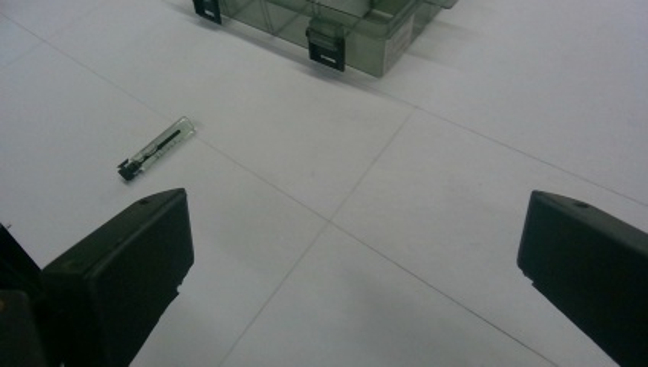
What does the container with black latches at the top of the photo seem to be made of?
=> It seems to be made of see-through plastic.
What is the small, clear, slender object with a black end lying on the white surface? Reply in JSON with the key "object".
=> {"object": "small clear tube or vial with a black cap"}
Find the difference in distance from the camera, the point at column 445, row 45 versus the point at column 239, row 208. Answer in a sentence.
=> It's 4.8 cm farther away.
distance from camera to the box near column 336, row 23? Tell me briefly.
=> Roughly 19.8 cm from the viewpoint.
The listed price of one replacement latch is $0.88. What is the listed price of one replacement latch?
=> The listed price of one replacement latch is $0.88.
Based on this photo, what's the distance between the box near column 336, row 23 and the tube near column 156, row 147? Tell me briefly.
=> 13.3 cm
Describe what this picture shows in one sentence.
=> Two dark gripper fingers reach over a white surface marked with thin lines, with a small slender item on the left and part of a latched container at the top.
